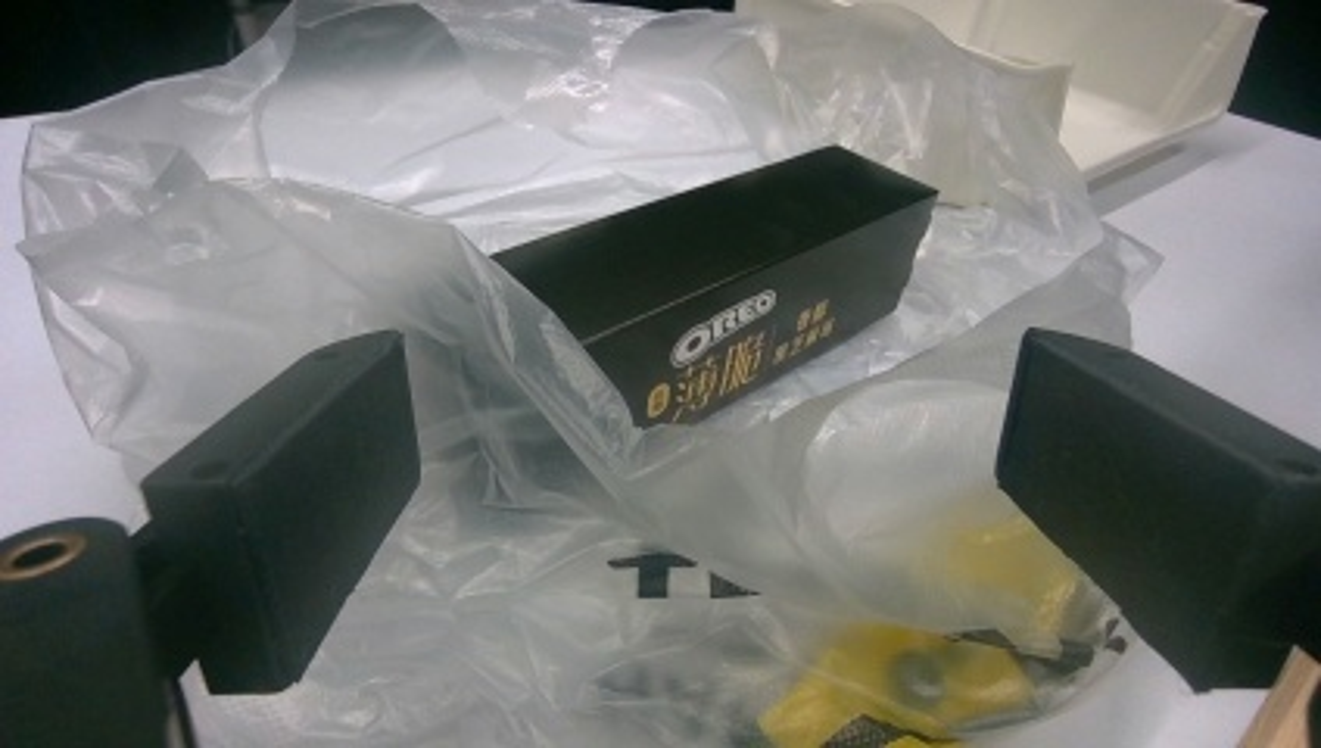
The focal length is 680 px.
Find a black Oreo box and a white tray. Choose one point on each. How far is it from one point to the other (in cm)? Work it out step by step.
Black Oreo box: at (733, 288), depth ≈ 18.9 cm
White tray: at (1151, 60), depth ≈ 47.9 cm
Offset in the image plane ≈ 38.6 cm
Depth offset = 47.9 - 18.9 = 29.0 cm
Straight-line distance = √(offset in the image plane² + depth offset²) = √(38.6² + 29.0²) = 48.3 cm
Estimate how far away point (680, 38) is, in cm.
27.0
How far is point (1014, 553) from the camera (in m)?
0.129
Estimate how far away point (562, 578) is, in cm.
15.2
